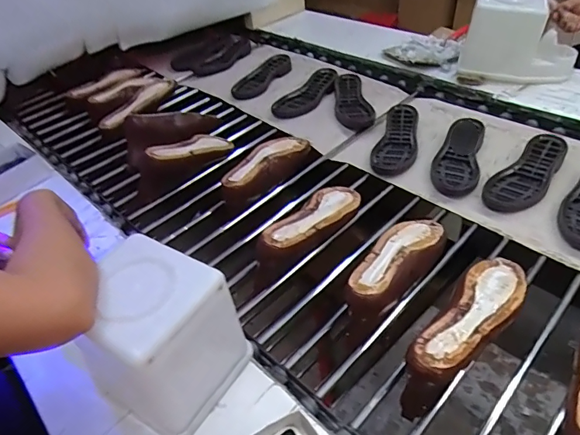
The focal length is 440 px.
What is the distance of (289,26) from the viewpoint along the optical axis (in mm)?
1630

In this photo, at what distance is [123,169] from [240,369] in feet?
2.31

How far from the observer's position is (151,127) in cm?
108.4

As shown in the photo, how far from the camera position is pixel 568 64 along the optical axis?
3.514 feet

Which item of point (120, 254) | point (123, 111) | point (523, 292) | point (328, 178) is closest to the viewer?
point (120, 254)

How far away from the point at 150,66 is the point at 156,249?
1265 mm

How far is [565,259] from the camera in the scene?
0.69m

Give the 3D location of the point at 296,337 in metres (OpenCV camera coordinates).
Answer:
(0.009, 0.173, 0.643)

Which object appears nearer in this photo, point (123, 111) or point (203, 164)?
point (203, 164)

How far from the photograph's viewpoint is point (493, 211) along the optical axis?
79.9 centimetres

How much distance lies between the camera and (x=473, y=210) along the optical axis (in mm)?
808

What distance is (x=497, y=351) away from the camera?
2.526 ft

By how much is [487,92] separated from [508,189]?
0.38 m

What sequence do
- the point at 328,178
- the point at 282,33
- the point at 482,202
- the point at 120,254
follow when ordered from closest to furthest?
the point at 120,254 → the point at 482,202 → the point at 328,178 → the point at 282,33

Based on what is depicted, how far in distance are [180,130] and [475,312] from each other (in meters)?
0.83

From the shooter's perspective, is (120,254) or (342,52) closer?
(120,254)

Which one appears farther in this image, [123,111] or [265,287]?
[123,111]

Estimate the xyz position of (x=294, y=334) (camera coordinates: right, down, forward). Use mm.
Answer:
(6, 171, 646)

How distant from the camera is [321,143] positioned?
41.35 inches

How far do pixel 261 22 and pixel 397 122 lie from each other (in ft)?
3.03

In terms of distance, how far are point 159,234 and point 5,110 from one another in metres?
0.94

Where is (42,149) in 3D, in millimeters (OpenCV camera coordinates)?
(-695, -191, 1244)

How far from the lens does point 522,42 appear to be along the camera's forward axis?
1.01m
